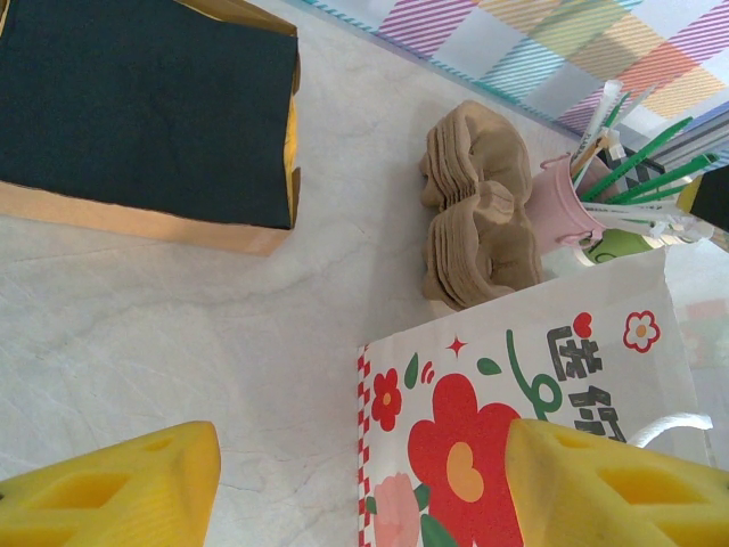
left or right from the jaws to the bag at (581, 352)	Right
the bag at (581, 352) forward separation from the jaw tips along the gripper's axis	10.3 cm
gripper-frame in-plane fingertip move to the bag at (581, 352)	10.4 cm right, then 5.2 cm down
